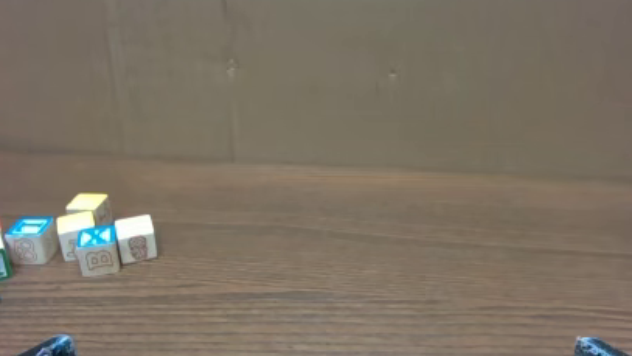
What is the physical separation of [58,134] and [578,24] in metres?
0.641

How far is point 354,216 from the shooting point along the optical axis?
52.2cm

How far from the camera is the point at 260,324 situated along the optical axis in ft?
1.228

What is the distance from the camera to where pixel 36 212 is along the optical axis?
1.721 ft

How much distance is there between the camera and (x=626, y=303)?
15.62 inches

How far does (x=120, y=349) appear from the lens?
1.151 feet

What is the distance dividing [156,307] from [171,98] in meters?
0.309

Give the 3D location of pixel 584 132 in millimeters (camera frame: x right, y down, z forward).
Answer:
(308, -52, 571)

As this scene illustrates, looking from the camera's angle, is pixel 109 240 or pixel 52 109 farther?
pixel 52 109

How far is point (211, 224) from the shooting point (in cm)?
50.7

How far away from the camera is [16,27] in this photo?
0.613m

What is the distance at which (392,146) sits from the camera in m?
0.609

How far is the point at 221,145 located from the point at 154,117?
9.1 centimetres

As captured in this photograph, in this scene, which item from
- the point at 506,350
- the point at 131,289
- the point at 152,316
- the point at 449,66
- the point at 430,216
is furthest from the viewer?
the point at 449,66

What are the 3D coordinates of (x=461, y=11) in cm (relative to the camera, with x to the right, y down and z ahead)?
(15.7, -17.8, 53.8)

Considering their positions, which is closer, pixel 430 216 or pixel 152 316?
pixel 152 316

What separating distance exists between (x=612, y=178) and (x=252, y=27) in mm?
458

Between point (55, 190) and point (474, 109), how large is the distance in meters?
0.488

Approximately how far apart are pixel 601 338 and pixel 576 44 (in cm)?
32.1

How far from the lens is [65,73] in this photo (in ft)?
2.061

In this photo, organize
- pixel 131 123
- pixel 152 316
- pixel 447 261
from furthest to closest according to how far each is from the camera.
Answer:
pixel 131 123
pixel 447 261
pixel 152 316

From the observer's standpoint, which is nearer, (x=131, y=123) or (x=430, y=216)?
(x=430, y=216)

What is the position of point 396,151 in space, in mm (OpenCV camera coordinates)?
(98, -32, 611)
